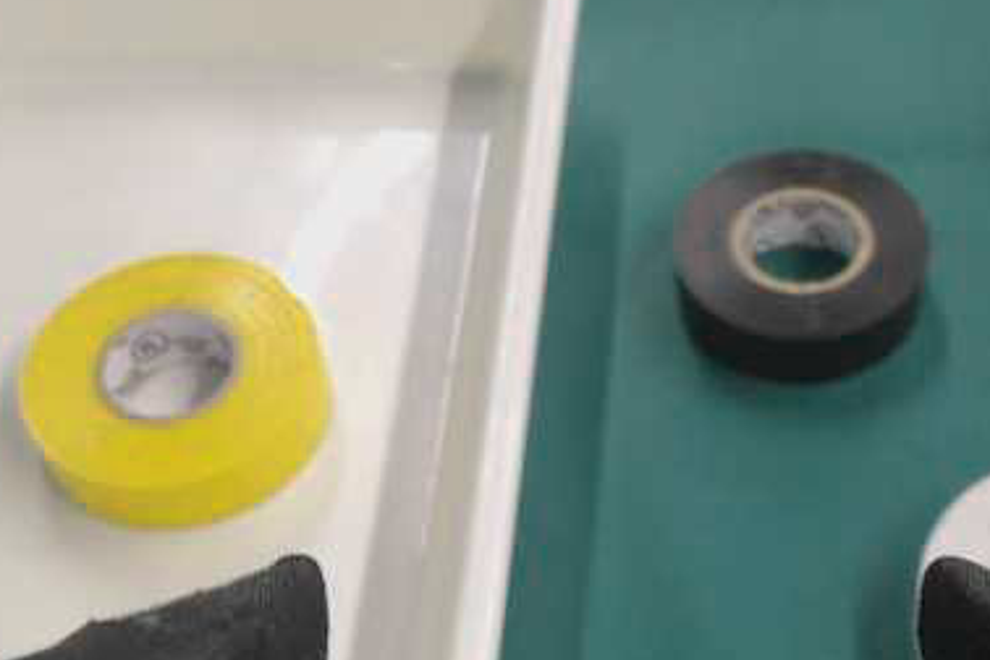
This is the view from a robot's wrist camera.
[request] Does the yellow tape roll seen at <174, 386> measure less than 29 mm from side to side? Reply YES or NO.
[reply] NO
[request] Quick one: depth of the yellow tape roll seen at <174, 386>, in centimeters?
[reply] The z-distance from the camera to the yellow tape roll seen at <174, 386> is 43.1 cm.
